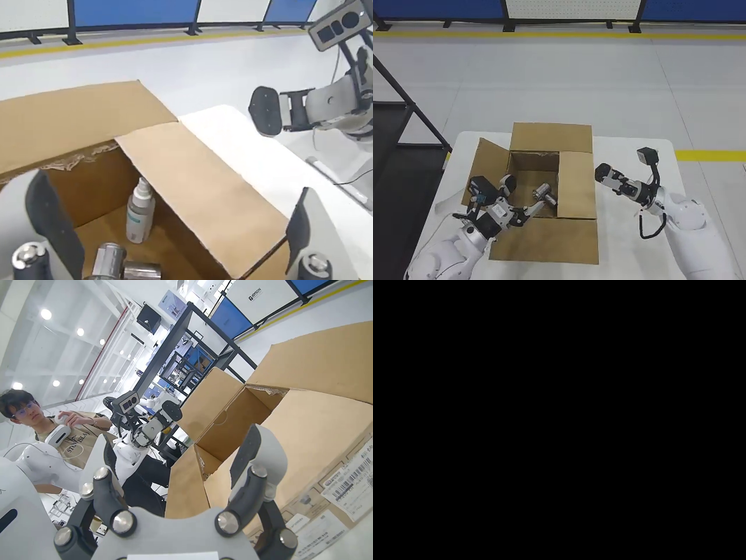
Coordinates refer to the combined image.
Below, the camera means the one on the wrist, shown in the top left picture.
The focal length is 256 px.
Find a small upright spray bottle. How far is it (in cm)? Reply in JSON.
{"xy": [138, 217], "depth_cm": 35.9}
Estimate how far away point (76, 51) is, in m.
2.151
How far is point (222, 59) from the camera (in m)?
2.742
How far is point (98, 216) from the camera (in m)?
0.433
